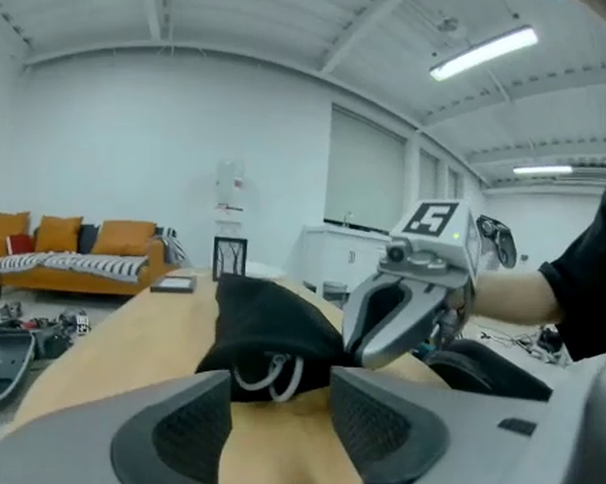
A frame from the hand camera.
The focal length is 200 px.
What depth would a depth sensor at the camera report for the spot at pixel (263, 138), in metres? Round it. Reply in plain English.
=> Somewhere near 2.1 m.
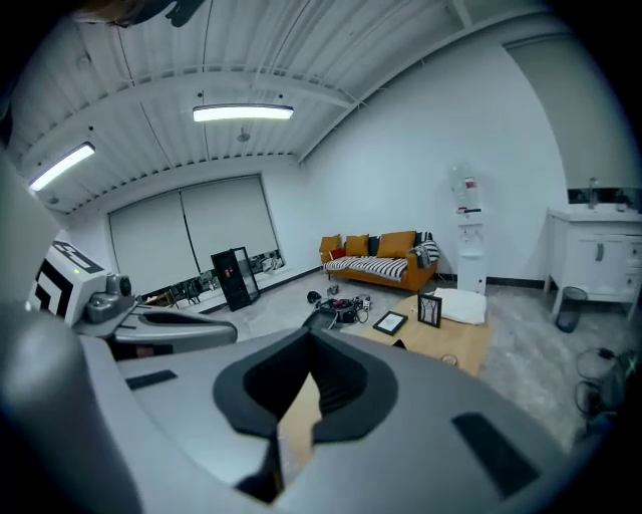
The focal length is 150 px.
What depth would a depth sensor at the camera report for the spot at pixel (305, 178), in metres? Round it. Reply in plain English.
=> Somewhere near 3.3 m.
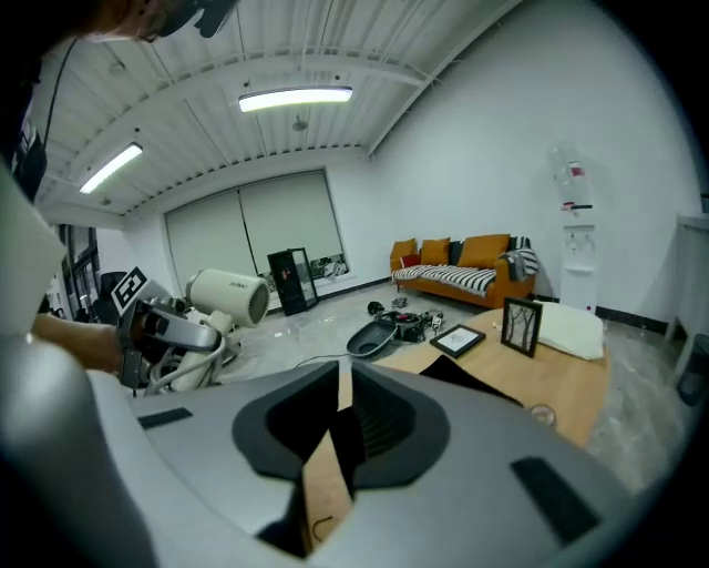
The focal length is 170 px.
What depth would a depth sensor at the camera report for the spot at pixel (302, 135), in metres? Round it. Reply in plain English.
=> Somewhere near 2.1 m.
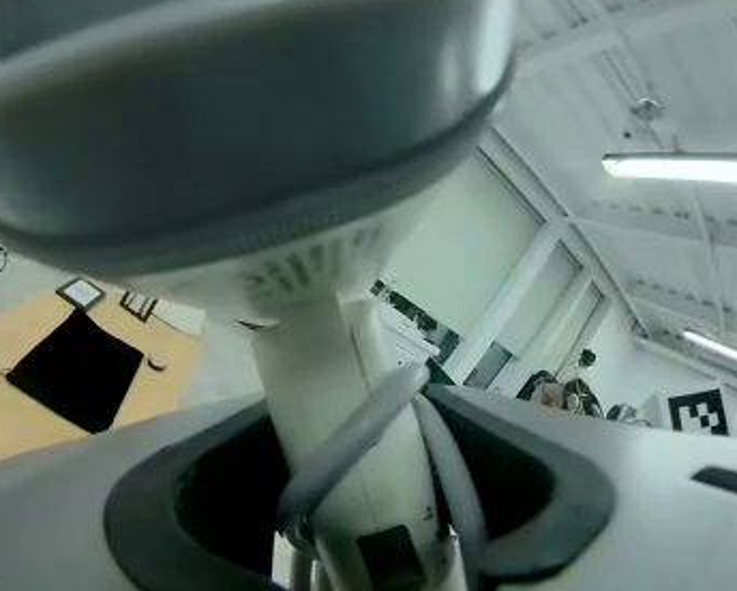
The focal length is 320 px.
What depth would a depth sensor at the camera report for the spot at pixel (455, 288), in metres? Round it. Reply in plain English.
=> Somewhere near 3.2 m.
